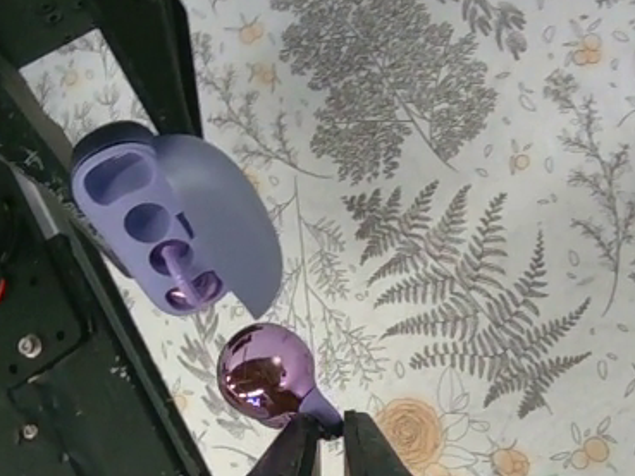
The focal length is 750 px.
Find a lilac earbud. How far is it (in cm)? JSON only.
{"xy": [265, 363], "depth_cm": 13.9}
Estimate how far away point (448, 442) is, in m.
0.40
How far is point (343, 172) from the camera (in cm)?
42.5
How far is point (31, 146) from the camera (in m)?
0.20
